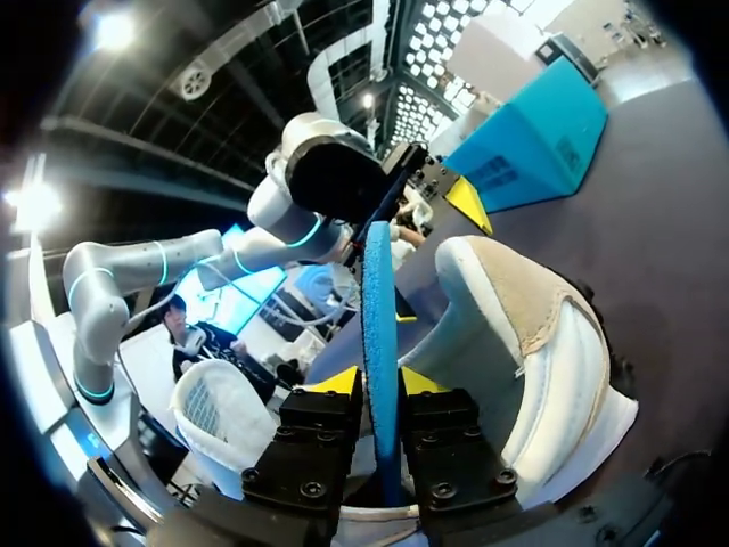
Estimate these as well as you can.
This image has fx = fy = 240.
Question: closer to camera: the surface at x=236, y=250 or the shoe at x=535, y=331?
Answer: the shoe at x=535, y=331

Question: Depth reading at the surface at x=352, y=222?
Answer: ~23.1 centimetres

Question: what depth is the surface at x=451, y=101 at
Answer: ~482.1 centimetres

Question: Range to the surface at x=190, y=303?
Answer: ~143.2 centimetres

